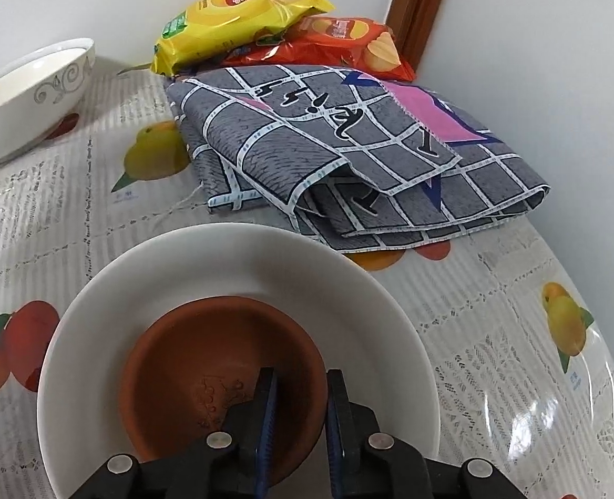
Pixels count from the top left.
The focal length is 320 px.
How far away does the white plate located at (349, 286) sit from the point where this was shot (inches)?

4.4 in

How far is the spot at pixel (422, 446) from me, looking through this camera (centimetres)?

7.8 cm

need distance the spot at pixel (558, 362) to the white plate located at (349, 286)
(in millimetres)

185 mm

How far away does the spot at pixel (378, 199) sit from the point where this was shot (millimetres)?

193 mm

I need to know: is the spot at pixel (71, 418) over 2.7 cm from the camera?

yes

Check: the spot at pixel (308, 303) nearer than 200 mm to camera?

yes

